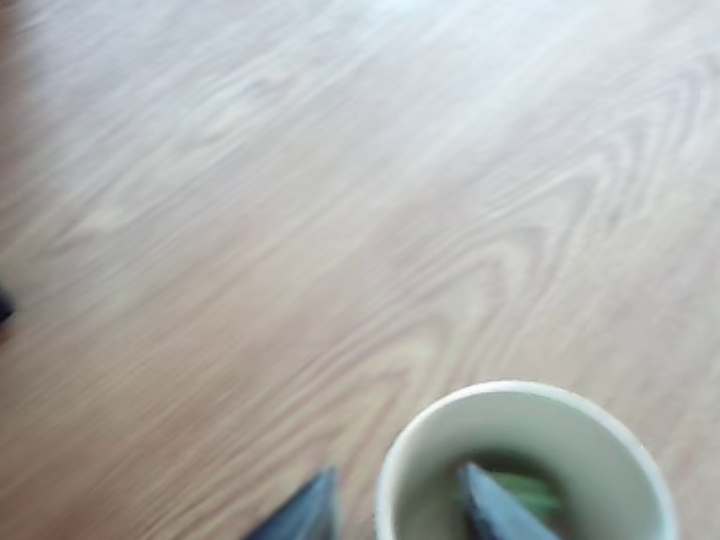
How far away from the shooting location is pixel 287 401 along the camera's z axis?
1.059 feet

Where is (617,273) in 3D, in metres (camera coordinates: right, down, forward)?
(0.114, 0.002, 0.359)

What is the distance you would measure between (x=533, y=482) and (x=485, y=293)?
9.4 cm

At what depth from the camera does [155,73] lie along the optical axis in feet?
1.34

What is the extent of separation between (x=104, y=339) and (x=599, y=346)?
0.21 meters

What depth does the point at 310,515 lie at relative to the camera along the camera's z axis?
110 mm

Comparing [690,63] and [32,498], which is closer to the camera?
[32,498]

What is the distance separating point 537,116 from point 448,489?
0.639 feet

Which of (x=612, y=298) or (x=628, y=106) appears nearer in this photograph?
(x=612, y=298)

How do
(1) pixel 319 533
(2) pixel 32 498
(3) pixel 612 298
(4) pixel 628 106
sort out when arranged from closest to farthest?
1. (1) pixel 319 533
2. (2) pixel 32 498
3. (3) pixel 612 298
4. (4) pixel 628 106

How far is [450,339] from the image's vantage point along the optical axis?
1.114 ft

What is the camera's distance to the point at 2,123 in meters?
0.39

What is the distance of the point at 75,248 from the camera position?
35.9 cm

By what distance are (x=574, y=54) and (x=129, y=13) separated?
0.758 ft

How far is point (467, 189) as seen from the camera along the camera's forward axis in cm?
37.9

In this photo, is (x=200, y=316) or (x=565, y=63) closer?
(x=200, y=316)

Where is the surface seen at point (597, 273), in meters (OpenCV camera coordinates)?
(0.105, 0.002, 0.358)

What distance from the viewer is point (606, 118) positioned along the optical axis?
40.3 centimetres

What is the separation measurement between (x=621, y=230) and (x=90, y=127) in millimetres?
254

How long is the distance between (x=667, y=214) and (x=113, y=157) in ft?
0.85

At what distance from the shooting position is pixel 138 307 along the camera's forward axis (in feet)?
1.13

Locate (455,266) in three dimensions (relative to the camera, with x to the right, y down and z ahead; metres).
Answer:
(0.042, -0.002, 0.358)

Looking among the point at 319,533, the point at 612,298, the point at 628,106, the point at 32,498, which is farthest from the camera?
the point at 628,106
